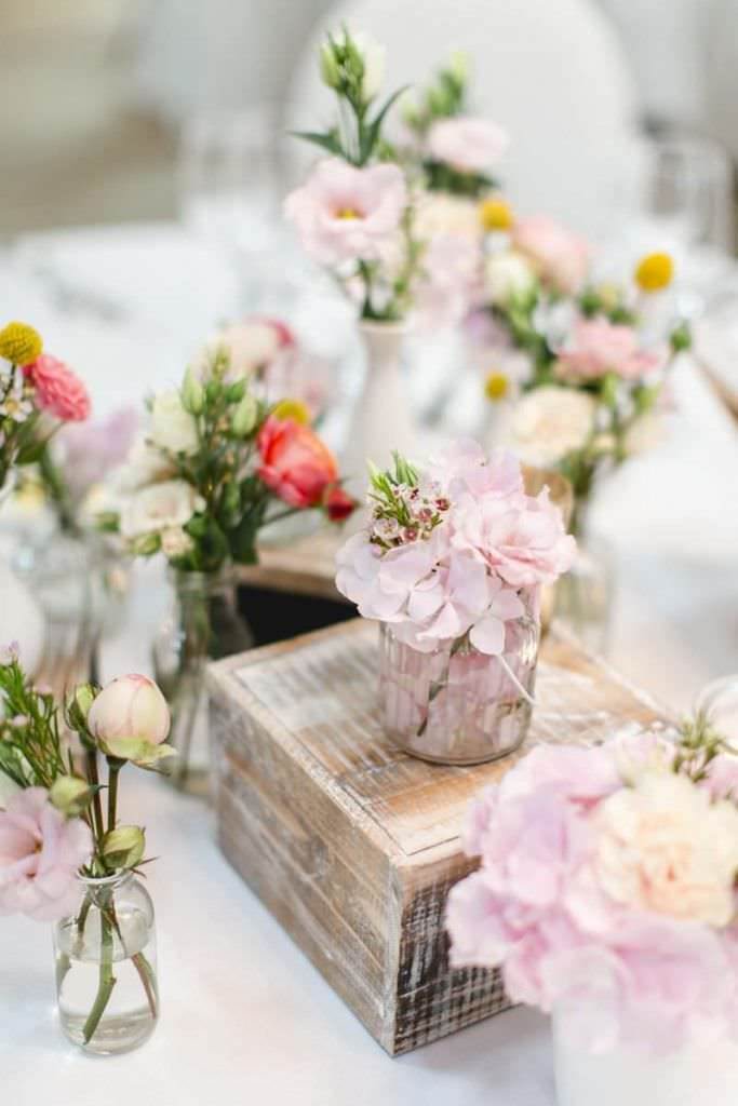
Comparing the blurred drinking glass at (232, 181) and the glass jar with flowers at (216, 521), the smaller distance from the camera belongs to the glass jar with flowers.
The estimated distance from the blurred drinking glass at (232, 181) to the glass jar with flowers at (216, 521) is 0.68 m.
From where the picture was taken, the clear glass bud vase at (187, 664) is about 1.09 m away.
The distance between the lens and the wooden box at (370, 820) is 0.90 m.
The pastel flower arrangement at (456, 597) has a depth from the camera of 0.87 m.
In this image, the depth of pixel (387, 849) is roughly 0.89 m.
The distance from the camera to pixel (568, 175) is 2.01 m.
